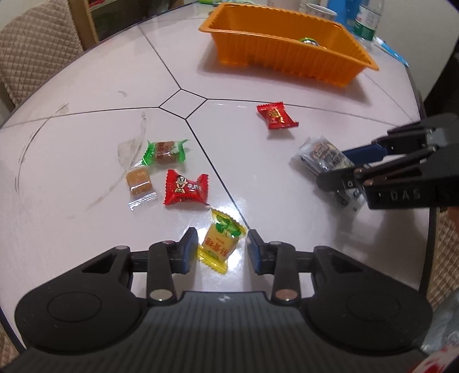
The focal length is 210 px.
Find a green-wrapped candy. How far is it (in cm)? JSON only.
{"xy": [165, 151], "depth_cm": 19.8}
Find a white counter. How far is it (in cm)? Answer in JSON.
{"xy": [86, 224], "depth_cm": 17.6}
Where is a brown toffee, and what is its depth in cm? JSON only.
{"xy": [139, 182], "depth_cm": 18.4}
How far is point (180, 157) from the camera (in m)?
0.198
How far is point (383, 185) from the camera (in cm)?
11.0
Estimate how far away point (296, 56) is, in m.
0.264
